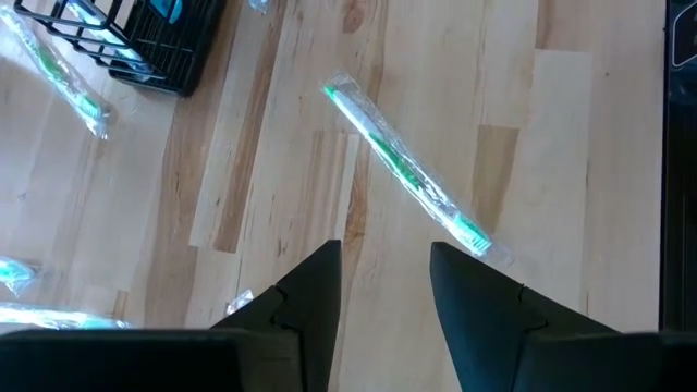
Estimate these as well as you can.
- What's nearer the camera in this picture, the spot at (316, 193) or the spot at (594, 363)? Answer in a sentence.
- The spot at (594, 363) is closer.
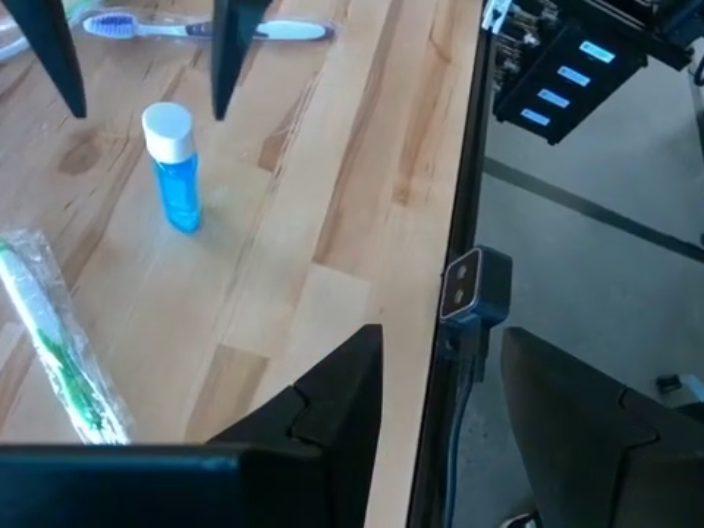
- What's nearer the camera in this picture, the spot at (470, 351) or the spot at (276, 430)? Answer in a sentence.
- The spot at (276, 430) is closer.
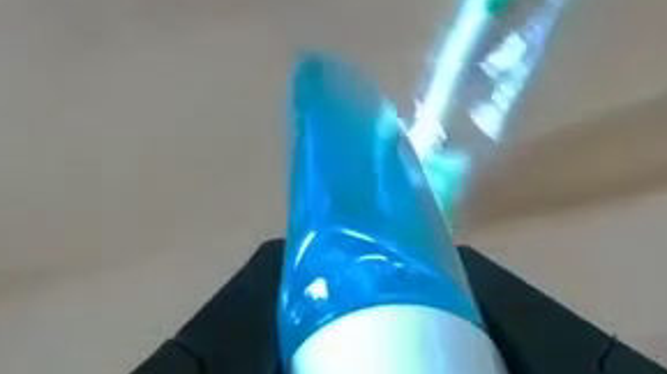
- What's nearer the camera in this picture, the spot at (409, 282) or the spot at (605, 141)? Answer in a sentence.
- The spot at (409, 282) is closer.
